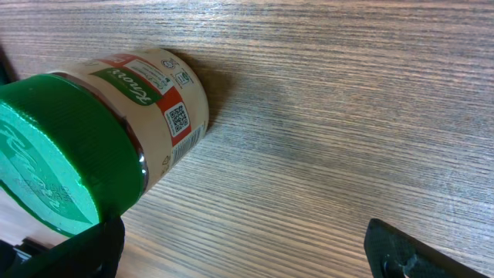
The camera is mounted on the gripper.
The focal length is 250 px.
Question: Counting pixel rows from the top of the image, which of the jar or the green lid has the lower row index?
Answer: The jar.

Question: Which half of the photo would you search to find the jar, left or right?
Answer: Left.

Question: Would a gripper nudging the jar straight to the image's closest side edge push it left or right?
Answer: Left.

